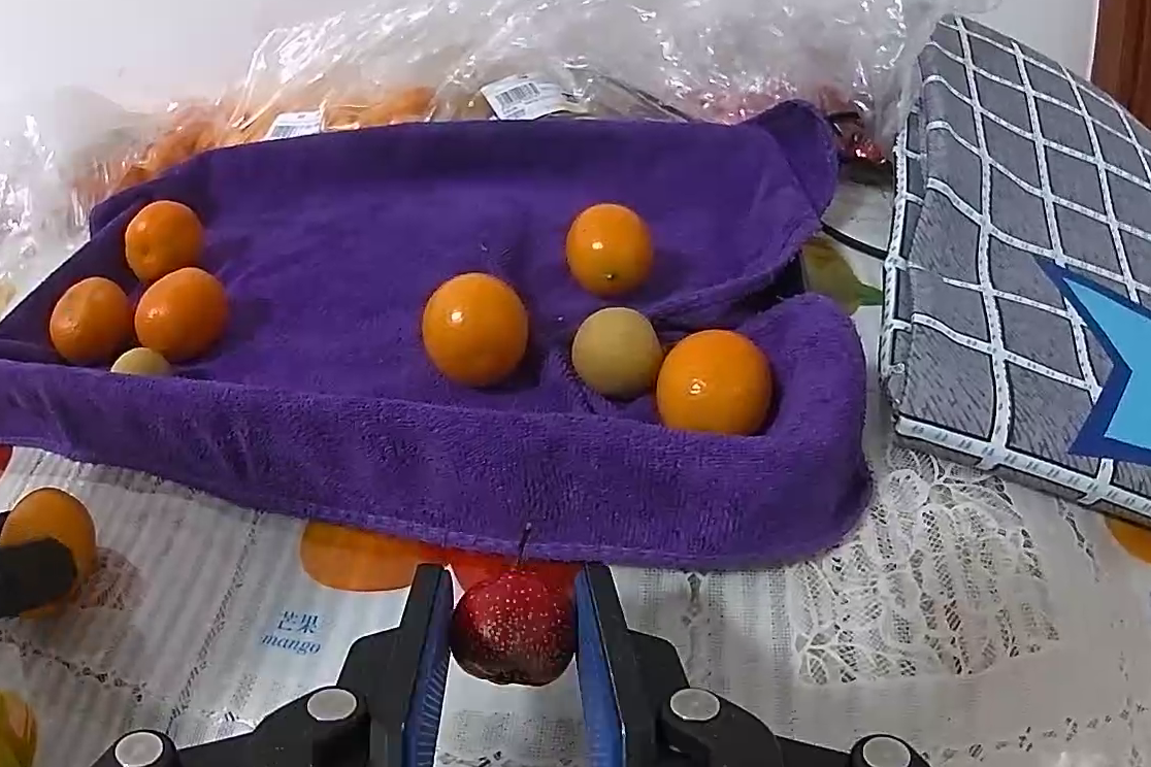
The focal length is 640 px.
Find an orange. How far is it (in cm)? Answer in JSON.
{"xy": [474, 323], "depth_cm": 18.2}
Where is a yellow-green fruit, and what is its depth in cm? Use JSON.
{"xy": [617, 351], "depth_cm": 17.5}
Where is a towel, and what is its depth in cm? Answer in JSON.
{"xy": [320, 411], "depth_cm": 15.1}
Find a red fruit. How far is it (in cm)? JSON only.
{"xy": [514, 630], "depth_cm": 10.8}
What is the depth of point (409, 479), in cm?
15.2
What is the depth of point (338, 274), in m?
0.26
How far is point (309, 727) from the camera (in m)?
0.07
